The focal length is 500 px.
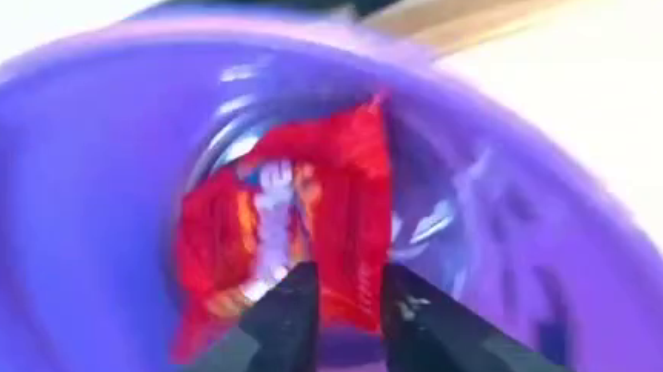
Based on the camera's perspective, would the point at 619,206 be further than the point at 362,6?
Yes

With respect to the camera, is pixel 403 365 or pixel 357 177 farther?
pixel 357 177

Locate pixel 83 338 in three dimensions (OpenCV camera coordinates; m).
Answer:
(-0.068, 0.042, 0.132)

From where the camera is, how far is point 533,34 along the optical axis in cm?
16.2

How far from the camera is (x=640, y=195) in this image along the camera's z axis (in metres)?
0.17

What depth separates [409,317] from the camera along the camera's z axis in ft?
0.27

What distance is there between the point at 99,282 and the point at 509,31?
0.15m

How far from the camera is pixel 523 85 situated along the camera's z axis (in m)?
0.17

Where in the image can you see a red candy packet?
[276, 231]

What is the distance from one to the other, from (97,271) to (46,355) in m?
0.02

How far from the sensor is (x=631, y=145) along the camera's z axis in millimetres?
167

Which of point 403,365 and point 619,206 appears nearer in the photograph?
point 403,365

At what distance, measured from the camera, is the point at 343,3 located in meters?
0.15

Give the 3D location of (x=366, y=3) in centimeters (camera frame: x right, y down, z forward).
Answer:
(1.0, -5.2, 14.5)

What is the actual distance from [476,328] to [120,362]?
107 mm

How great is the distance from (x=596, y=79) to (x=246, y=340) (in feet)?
0.48

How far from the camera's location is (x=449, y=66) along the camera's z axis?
168 mm

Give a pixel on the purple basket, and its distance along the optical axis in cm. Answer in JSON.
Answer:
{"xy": [14, 231], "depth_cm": 11.1}

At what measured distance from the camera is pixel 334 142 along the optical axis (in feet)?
0.35
